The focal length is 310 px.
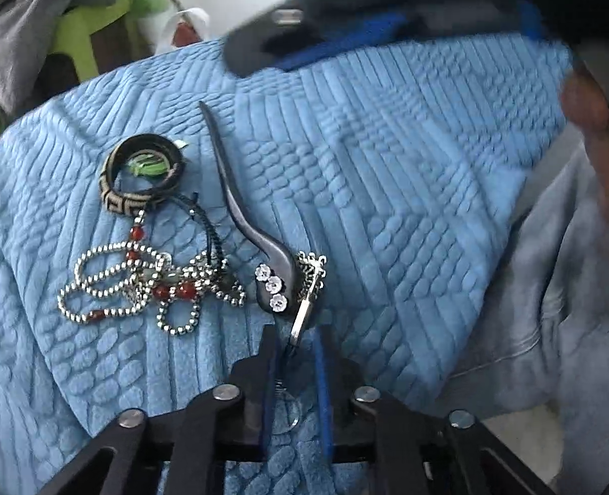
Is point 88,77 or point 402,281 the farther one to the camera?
point 88,77

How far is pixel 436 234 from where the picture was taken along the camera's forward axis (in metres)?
0.180

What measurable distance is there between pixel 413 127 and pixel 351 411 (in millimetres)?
235

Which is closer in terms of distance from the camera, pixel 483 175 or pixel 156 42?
pixel 483 175

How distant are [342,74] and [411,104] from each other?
74mm

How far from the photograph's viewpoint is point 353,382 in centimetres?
8.7

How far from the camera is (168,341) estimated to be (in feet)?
0.390

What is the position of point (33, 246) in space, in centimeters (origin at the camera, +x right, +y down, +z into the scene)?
(-15.4, -0.2, 12.6)

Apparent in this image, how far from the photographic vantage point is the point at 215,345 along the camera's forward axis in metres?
0.122

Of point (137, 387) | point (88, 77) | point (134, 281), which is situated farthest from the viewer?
point (88, 77)

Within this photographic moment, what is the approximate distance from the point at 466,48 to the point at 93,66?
58.0 cm

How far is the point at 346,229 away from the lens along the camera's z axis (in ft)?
0.556

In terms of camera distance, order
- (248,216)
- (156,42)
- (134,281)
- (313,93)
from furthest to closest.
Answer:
(156,42) > (313,93) > (248,216) > (134,281)

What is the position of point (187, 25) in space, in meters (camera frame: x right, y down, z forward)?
(-0.246, -0.478, 0.504)

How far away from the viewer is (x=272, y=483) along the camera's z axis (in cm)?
9.8

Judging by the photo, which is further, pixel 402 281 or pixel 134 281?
pixel 402 281

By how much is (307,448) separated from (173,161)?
15.9cm

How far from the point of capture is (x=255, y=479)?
97mm

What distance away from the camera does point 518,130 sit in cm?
20.9

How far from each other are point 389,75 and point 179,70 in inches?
7.93

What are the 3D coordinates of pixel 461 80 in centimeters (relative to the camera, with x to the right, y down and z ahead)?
(14.5, -15.3, 22.6)

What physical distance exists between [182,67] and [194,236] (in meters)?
0.196

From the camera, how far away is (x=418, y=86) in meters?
0.257
